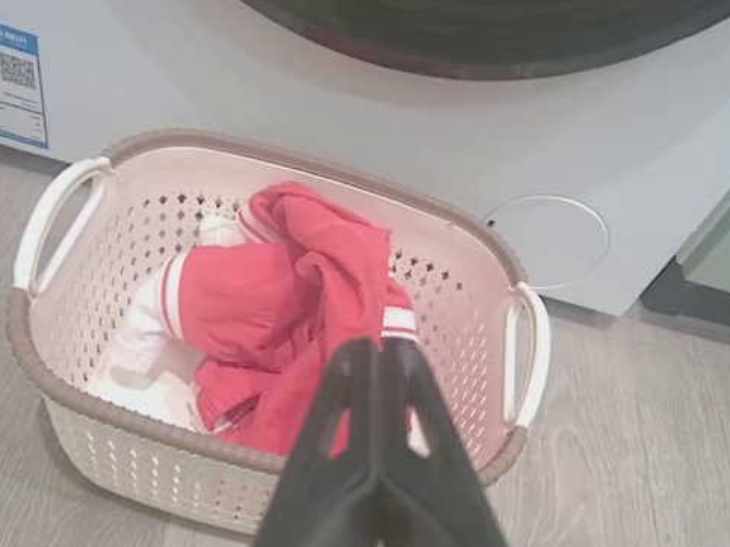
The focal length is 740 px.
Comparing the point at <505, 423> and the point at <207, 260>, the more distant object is the point at <207, 260>.
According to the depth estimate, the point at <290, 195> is 520 mm from the camera.
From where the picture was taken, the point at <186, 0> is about 532 mm away.
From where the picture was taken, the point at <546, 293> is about 697 mm away.
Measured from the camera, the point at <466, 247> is 549 mm away.
